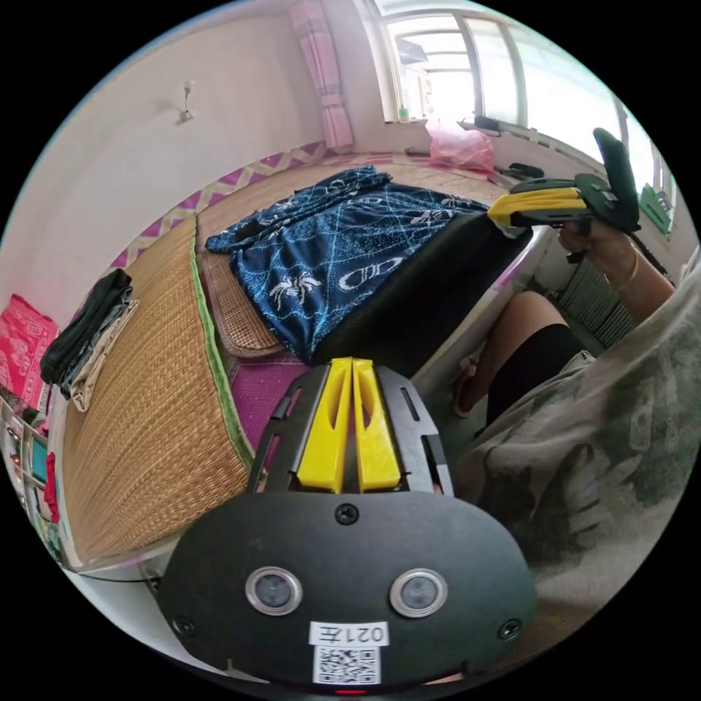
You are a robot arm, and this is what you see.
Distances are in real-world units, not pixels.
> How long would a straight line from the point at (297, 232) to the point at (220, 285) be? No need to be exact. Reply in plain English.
Estimated: 22 centimeters.
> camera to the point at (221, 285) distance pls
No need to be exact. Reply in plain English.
Depth: 38 centimeters.
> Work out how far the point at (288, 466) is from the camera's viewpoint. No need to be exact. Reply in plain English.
That's 6 centimeters.
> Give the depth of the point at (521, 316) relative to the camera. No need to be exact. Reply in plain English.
Looks like 48 centimeters.
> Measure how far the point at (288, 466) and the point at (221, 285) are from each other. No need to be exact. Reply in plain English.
It's about 46 centimeters.
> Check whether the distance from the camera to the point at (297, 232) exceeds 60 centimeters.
no
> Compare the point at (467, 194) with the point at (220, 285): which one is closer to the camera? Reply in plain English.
Closer: the point at (220, 285)
